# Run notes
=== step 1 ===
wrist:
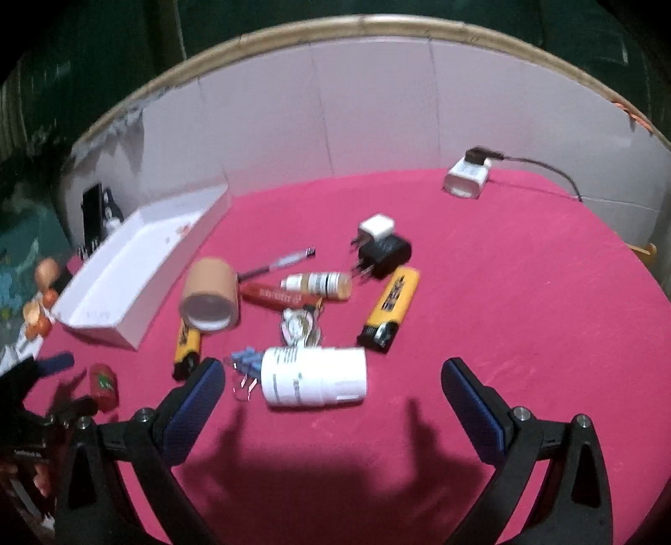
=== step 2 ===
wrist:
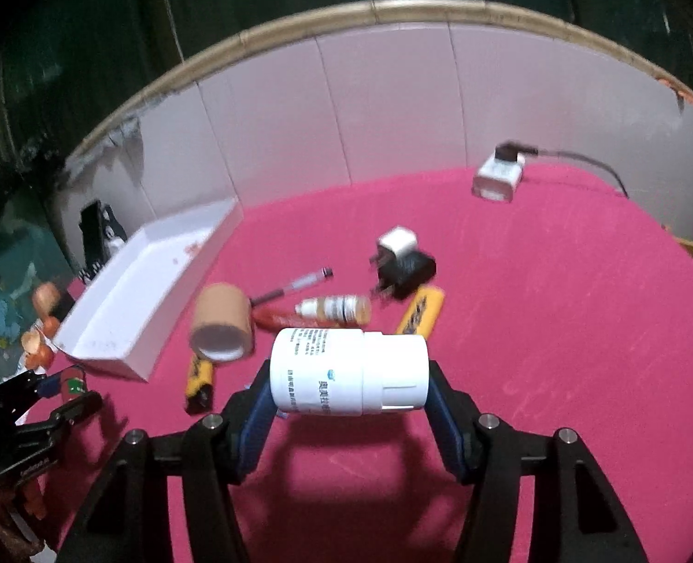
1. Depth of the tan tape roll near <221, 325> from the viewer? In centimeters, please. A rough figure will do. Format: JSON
{"estimate_cm": 20}
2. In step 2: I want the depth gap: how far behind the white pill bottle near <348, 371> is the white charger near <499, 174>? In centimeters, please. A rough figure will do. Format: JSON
{"estimate_cm": 22}
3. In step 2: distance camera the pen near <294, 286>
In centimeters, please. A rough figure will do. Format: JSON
{"estimate_cm": 27}
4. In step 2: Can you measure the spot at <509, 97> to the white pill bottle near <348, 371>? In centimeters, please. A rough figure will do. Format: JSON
{"estimate_cm": 48}
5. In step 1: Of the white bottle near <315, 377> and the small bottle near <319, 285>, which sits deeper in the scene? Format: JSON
{"estimate": "small bottle"}
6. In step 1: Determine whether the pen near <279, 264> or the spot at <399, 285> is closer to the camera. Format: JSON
{"estimate": "spot at <399, 285>"}
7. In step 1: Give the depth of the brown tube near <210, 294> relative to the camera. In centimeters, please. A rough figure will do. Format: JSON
{"estimate_cm": 18}
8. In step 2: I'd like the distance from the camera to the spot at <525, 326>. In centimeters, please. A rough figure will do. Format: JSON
{"estimate_cm": 18}
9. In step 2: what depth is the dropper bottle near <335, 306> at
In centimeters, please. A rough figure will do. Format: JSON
{"estimate_cm": 22}
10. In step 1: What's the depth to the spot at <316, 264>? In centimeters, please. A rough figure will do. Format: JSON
{"estimate_cm": 26}
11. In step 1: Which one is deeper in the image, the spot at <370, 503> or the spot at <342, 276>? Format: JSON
{"estimate": "spot at <342, 276>"}
